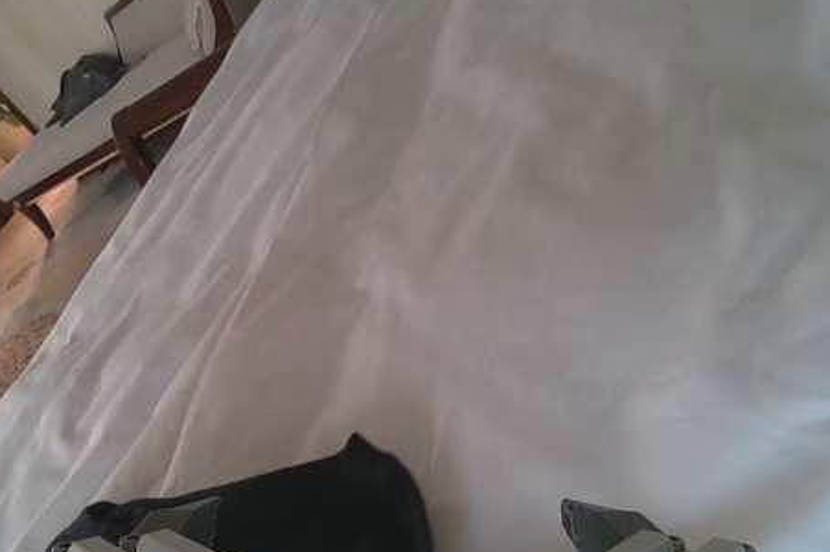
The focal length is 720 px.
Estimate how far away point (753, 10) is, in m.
0.41
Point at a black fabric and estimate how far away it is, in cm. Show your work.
Position in the image: (94, 74)
Edges: (52, 107), (114, 58)
Span in the image = sqrt((114 - 52)**2 + (107 - 58)**2) = 79 px
True span ~ 39.7 cm
Distance = focal length * true span / span in the image = 720 * 39.7 / 79 = 361.8 cm
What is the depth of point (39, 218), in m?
3.62
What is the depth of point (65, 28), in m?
3.58
